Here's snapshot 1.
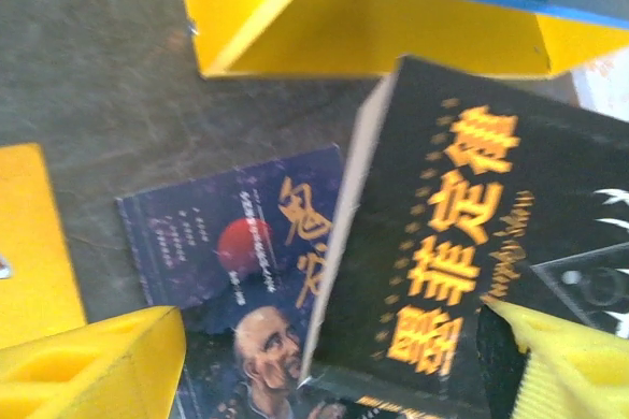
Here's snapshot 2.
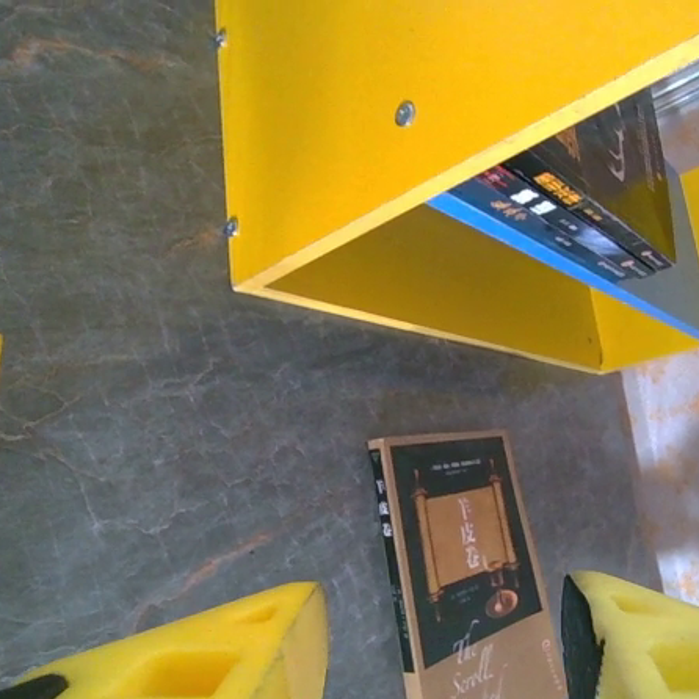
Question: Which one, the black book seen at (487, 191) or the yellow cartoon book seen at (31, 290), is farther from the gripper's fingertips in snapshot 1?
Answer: The yellow cartoon book

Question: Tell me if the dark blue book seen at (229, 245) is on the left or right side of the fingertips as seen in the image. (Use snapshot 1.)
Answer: Left

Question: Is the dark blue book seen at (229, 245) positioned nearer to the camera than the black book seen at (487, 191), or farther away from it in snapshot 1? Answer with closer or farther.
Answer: Farther

